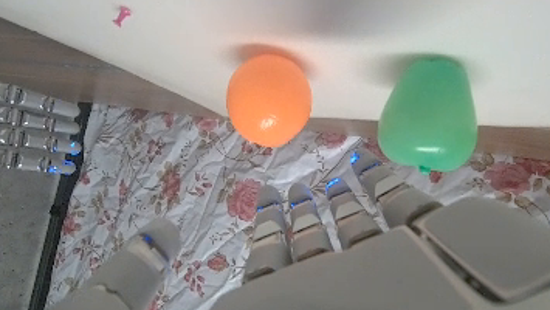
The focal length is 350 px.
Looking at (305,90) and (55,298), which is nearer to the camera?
(305,90)

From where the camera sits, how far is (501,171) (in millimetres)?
499

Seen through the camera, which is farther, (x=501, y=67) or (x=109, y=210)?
(x=109, y=210)

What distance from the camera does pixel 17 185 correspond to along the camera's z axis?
2.956ft

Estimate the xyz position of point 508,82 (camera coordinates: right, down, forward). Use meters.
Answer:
(0.174, -0.049, 0.245)

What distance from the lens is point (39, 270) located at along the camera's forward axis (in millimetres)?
919

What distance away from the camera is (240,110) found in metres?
0.279

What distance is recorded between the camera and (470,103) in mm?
227

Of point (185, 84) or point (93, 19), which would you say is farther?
point (185, 84)

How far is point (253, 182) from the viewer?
2.244ft

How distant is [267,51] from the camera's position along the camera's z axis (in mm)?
299

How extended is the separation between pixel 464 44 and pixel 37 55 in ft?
1.849

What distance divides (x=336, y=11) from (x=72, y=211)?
0.892 metres

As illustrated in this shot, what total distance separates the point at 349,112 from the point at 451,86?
7.23 inches

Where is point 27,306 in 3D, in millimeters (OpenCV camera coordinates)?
(-632, 358, 933)

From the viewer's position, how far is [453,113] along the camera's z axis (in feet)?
0.721

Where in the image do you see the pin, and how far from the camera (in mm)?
[121,14], 275 mm

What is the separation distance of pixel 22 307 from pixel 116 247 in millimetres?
349
